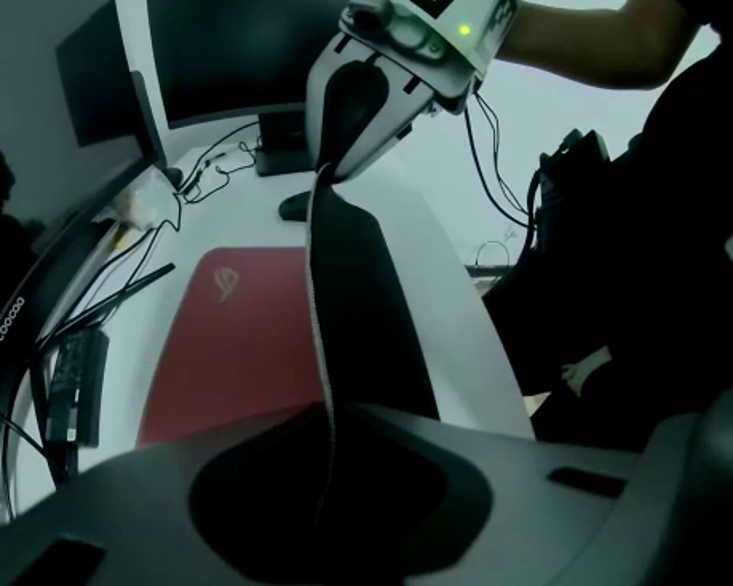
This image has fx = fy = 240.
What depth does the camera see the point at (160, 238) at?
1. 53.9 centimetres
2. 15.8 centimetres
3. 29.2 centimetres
3

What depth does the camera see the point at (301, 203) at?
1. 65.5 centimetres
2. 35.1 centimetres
2

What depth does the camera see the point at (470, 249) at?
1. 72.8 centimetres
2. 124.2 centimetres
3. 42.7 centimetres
2

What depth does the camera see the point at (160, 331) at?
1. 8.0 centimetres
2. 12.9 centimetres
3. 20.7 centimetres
3

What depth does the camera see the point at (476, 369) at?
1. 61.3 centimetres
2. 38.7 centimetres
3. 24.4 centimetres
3

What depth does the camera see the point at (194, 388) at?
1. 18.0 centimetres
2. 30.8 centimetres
1

